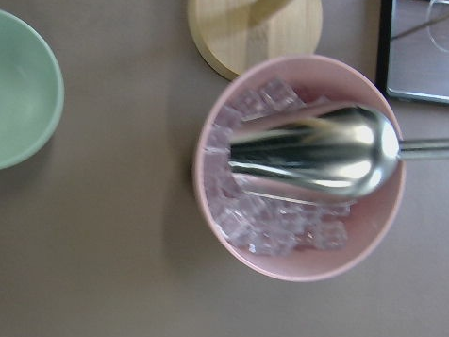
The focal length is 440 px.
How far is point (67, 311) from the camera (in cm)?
43.5
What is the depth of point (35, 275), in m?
0.427
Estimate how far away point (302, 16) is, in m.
0.479
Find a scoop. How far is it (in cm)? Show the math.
Pixel: (327, 153)
Endpoints: (337, 103), (358, 197)
Size in pixels = √((358 - 337)² + (197 - 103)²) = 96 px
Real size ≈ 9.0 cm
Distance from the camera = focal length × real size / size in pixels = 440 × 9.0 / 96 = 41.2 cm
